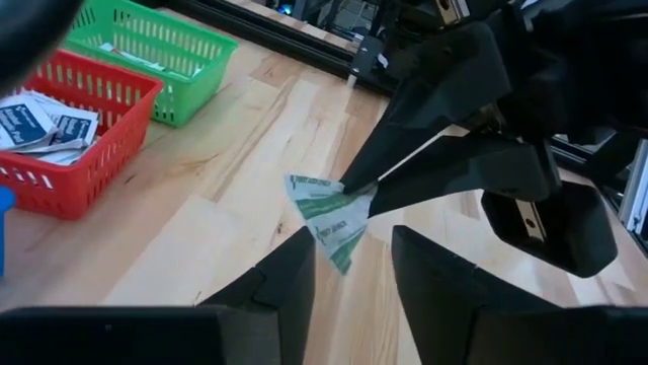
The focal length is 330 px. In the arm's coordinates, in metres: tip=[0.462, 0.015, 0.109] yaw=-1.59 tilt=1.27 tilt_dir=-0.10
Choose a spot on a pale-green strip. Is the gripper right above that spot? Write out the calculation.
Pale-green strip: pixel (329, 219)
Spot straight below the gripper: (349, 258)
Gap right in the image ≈ -0.009 m
Gap up in the image ≈ 0.012 m
Image right, in the arm's axes = (cos(yaw), sin(yaw)) = (cos(-1.59), sin(-1.59)) = (-0.019, -1.000)
Image up, in the arm's axes = (-sin(yaw), cos(yaw)) = (1.000, -0.019)
Move = gap right · image right + gap up · image up = -0.009 · (-0.019, -1.000) + 0.012 · (1.000, -0.019) = (0.012, 0.009) m
Target = tip + move = (0.462, 0.015) + (0.012, 0.009) = (0.474, 0.024) m
Length of the move = √(0.012² + 0.009²) = 0.015 m
Lined up (within 0.02 m)? 0.015 < 0.02, so yes
